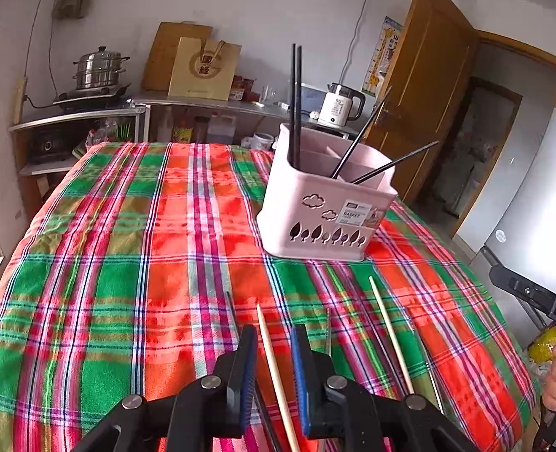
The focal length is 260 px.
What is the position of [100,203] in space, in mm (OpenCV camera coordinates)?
(-249, -41, 303)

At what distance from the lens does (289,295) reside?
0.260m

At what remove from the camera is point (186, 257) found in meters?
0.264

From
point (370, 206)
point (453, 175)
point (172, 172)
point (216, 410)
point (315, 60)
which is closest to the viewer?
point (216, 410)

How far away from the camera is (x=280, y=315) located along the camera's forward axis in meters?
0.238

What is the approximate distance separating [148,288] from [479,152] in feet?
14.245

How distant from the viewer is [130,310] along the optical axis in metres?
0.193

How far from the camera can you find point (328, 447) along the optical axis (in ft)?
0.452

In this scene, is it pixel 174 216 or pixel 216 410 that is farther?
pixel 174 216

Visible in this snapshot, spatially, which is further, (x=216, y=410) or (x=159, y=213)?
(x=159, y=213)

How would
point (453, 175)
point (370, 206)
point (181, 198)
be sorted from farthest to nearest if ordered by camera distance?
1. point (453, 175)
2. point (181, 198)
3. point (370, 206)

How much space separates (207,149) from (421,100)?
1.471 meters

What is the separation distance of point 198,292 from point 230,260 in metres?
0.059

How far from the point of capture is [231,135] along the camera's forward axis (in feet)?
4.779

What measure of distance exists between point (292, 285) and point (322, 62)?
1681 millimetres

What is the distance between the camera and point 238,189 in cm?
42.2

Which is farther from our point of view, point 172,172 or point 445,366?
point 172,172

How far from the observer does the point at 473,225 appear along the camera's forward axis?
2.329 meters

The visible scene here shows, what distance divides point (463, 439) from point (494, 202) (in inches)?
121.23

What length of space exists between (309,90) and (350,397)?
154.1 centimetres

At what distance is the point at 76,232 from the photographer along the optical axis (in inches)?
9.63

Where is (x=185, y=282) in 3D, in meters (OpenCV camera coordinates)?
(-0.090, 0.053, 0.237)

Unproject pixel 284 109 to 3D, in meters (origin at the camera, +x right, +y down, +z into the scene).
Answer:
(0.037, -0.693, 1.424)
